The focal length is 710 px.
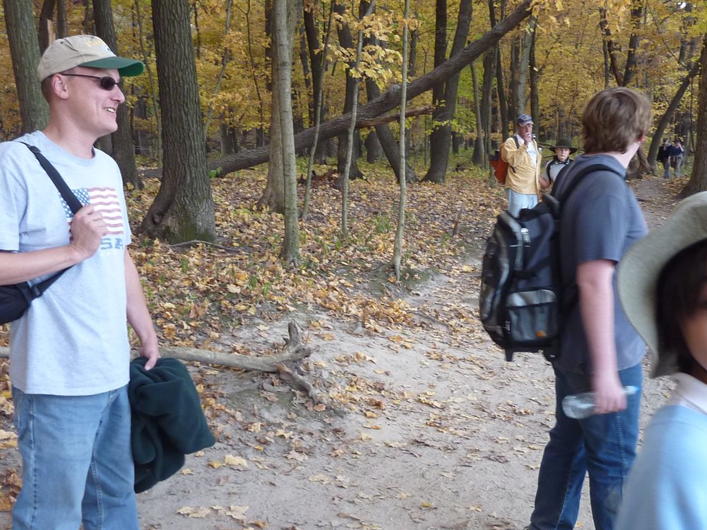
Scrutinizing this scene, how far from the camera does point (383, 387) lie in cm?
659

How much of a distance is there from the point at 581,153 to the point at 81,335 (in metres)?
2.16

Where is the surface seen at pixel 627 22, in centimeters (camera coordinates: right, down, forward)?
(736, -652, 1865)

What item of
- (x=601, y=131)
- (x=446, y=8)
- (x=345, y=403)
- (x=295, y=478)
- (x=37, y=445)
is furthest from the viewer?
(x=446, y=8)

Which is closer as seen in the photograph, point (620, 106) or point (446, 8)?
point (620, 106)

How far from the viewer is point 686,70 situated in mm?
24855

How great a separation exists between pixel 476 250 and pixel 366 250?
9.45 feet

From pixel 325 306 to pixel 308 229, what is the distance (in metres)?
3.66

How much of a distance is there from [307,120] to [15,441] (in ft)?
71.2

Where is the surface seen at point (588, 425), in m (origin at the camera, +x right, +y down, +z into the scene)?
(1.04, 0.71, 3.11)

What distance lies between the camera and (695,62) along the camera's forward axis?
2203 centimetres

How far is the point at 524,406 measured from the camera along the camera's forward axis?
6807 millimetres

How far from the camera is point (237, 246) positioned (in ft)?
32.1

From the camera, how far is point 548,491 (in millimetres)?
3572

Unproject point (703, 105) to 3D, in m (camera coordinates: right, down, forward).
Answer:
(8.20, -3.75, 16.23)

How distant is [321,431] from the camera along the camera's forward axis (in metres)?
5.59

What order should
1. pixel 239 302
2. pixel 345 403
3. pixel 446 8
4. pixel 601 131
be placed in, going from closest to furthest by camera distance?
pixel 601 131, pixel 345 403, pixel 239 302, pixel 446 8

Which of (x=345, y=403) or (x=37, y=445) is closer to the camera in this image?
(x=37, y=445)

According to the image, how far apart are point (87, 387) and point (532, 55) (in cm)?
2196

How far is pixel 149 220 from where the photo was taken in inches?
374

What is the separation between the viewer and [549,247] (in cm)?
292

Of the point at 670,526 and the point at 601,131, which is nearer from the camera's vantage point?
the point at 670,526

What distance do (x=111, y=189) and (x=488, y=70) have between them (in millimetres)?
22534
